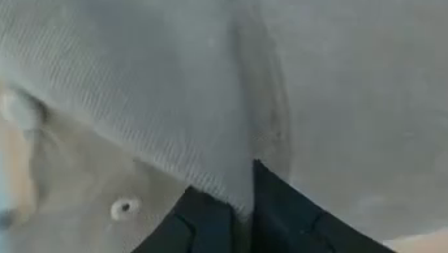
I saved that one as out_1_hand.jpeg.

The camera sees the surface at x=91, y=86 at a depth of nine centimetres.
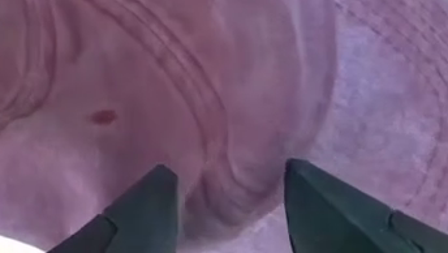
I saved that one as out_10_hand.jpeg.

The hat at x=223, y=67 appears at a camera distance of eleven centimetres.
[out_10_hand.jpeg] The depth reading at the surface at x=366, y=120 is thirteen centimetres.
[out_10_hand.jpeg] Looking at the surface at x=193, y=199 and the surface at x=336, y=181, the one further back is the surface at x=193, y=199.
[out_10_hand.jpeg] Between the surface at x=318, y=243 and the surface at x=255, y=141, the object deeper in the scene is the surface at x=255, y=141.
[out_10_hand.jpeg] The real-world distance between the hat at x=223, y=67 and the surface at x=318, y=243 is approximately five centimetres.
